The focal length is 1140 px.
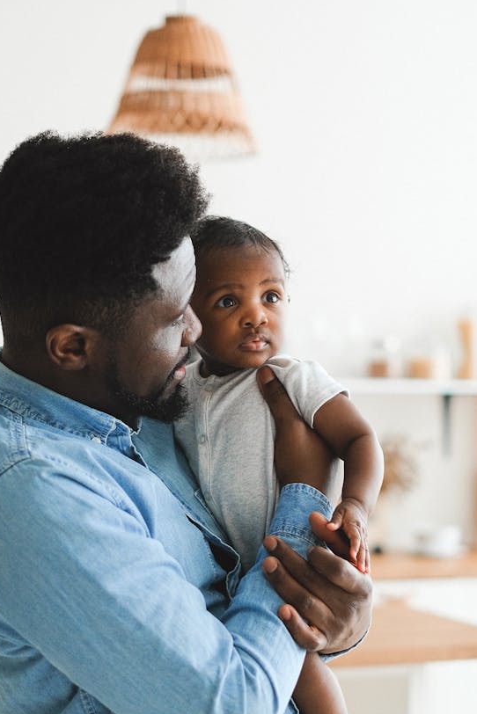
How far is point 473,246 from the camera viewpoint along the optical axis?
4.99m

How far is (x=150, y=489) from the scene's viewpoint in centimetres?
109

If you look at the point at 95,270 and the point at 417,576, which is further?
the point at 417,576

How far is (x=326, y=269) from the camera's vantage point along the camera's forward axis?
4.77m

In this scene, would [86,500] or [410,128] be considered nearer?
[86,500]

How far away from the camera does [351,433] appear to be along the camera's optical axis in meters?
1.34

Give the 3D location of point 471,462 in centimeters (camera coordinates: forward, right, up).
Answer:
(495, 101, -46)

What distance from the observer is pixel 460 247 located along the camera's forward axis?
4977mm

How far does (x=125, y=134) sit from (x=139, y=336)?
200 mm

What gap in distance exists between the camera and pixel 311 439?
4.32 feet

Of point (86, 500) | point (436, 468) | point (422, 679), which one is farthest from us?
point (436, 468)

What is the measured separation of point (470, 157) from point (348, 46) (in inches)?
28.5

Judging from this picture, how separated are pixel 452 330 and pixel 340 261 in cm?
59

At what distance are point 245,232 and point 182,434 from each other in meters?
0.30

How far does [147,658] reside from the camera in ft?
3.05

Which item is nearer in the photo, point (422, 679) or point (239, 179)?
point (422, 679)

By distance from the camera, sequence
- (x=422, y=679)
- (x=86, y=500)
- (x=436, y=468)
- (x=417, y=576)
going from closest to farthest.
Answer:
(x=86, y=500) → (x=422, y=679) → (x=417, y=576) → (x=436, y=468)

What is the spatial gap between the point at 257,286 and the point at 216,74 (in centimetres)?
148

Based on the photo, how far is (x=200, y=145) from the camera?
442cm

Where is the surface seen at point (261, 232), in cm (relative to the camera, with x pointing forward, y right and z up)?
(152, 3, 17)

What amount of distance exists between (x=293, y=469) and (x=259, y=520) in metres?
0.07

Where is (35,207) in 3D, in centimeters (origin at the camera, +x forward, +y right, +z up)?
(101, -18, 13)

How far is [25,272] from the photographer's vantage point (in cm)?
103
